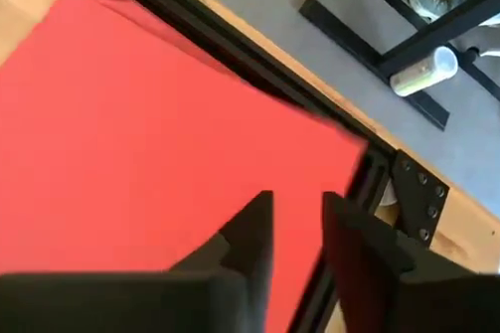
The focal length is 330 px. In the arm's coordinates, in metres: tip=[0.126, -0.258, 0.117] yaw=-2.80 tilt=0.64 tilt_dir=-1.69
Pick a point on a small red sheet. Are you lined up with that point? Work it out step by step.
Small red sheet: at (120, 144)
Where the gripper would land, going straight down: (227, 217)
Error right in the picture: about -0.075 m
Error up in the picture: about 0.048 m
Picture right, in the arm's axes = (cos(yaw), sin(yaw)) = (cos(-2.80), sin(-2.80)) = (-0.942, -0.335)
Picture up, in the arm's axes = (-sin(yaw), cos(yaw)) = (0.335, -0.942)
Move = error right * picture right + error up * picture up = -0.075 * (-0.942, -0.335) + 0.048 * (0.335, -0.942) = (0.087, -0.020) m
New position = tip + move = (0.126, -0.258) + (0.087, -0.020) = (0.213, -0.278) m
Distance to move = sqrt(0.087^2 + (-0.020)^2) = 0.089 m
Lined up (within 0.02 m)? 0.089 >= 0.02, so no
